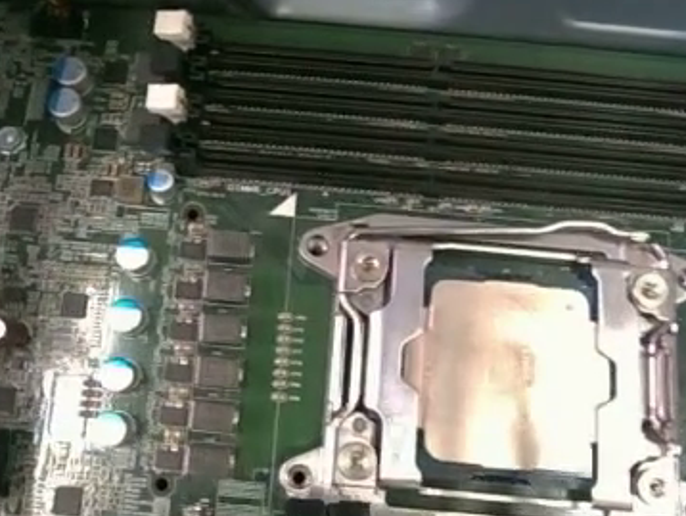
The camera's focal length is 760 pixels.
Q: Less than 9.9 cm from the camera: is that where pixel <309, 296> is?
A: nope
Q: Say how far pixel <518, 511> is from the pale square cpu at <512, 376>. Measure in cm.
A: roughly 3.1 cm
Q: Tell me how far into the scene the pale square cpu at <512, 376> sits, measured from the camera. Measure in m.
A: roughly 0.182 m
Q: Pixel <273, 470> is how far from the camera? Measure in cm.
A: roughly 17.9 cm
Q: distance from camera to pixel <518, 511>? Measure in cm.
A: roughly 18.1 cm
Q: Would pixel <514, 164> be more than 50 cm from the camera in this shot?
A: nope
